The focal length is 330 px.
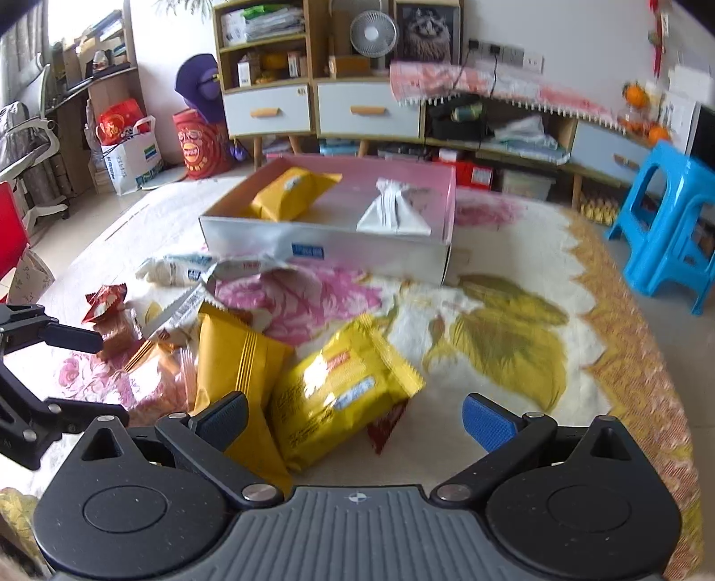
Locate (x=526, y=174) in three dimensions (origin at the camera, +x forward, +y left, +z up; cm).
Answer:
(101.7, -60.6, 51.5)

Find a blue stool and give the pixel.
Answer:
(669,211)

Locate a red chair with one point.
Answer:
[11, 232]

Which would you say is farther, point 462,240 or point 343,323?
point 462,240

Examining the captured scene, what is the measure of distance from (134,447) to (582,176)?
4.609 ft

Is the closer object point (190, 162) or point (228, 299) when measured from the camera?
point (228, 299)

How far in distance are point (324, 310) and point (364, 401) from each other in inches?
4.84

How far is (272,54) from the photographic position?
0.994 metres

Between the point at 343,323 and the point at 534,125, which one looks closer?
the point at 343,323

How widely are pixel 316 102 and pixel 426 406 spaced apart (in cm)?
115.3

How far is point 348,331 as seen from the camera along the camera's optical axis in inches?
7.49

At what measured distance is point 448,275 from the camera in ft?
0.981

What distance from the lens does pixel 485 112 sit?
893mm

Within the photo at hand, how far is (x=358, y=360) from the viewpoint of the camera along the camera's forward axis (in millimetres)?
173

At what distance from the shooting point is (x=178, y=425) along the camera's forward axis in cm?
7.9

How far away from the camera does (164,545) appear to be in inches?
1.43

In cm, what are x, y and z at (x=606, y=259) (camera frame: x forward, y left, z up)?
(32.5, -30.7, 7.0)

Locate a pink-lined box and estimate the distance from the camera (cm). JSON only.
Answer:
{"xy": [326, 242], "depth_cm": 28.7}

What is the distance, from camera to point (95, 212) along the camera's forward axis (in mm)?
1292

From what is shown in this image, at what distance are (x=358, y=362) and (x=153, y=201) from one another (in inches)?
20.06
